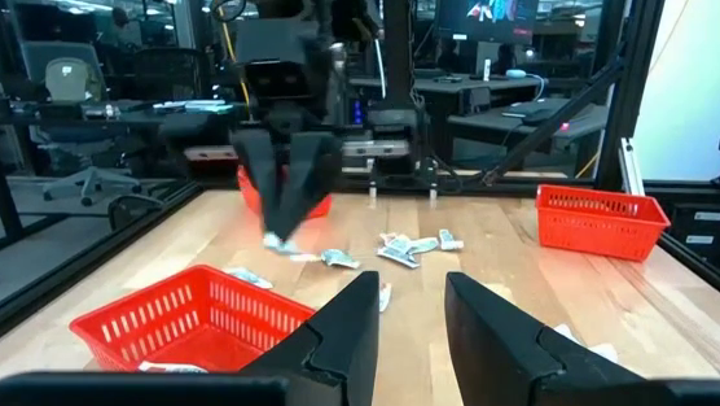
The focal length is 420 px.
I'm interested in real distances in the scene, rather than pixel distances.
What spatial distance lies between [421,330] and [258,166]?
210 millimetres

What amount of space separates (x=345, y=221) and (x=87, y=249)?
334mm

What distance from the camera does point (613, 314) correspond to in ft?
1.31

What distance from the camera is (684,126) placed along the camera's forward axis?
27.95 inches

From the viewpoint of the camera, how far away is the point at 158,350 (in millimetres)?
352

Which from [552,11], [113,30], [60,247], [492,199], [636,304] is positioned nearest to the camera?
[636,304]

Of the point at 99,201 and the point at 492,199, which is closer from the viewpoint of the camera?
the point at 492,199

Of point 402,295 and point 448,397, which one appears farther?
point 402,295

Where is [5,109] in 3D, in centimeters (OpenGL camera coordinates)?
(-172.7, 45.3, -211.3)

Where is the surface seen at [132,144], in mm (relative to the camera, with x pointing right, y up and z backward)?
(-1333, 340, -2513)

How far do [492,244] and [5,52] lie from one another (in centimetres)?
441.2

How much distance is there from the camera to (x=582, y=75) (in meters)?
1.55

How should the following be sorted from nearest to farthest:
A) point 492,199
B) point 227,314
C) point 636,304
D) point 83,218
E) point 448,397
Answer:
point 448,397
point 227,314
point 636,304
point 492,199
point 83,218

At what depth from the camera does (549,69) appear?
1621mm

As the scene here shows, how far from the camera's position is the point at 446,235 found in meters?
0.57

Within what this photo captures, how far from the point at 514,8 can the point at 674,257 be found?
1.21m

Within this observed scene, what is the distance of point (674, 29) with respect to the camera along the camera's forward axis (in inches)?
26.07

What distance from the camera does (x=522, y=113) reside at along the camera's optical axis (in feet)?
3.74

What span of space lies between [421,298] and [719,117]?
66.7 centimetres

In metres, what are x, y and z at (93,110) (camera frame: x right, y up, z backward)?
(-1.241, 0.428, -2.007)

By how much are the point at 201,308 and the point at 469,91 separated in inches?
39.94

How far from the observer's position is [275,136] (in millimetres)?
309

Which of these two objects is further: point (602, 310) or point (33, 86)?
point (33, 86)
